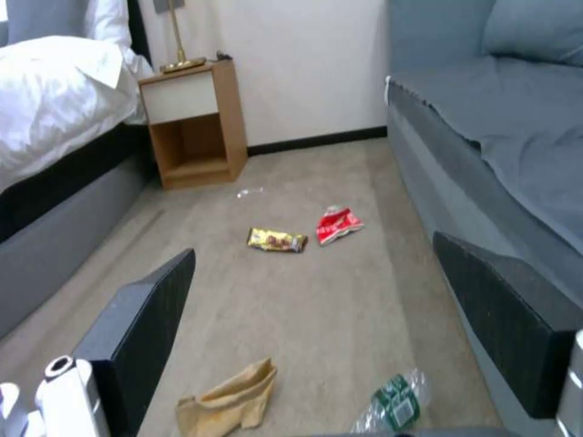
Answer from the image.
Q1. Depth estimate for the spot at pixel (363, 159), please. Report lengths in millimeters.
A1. It's about 1479 mm away.

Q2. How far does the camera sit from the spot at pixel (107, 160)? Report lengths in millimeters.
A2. 1323 mm.

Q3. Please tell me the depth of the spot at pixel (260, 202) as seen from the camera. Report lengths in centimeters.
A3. Its depth is about 129.2 cm.

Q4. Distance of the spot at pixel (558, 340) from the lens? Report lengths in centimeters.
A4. The depth is 7.1 cm.

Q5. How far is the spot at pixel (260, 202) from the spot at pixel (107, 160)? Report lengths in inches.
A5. Just about 27.6 in.

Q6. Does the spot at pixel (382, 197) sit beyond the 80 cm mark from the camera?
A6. Yes

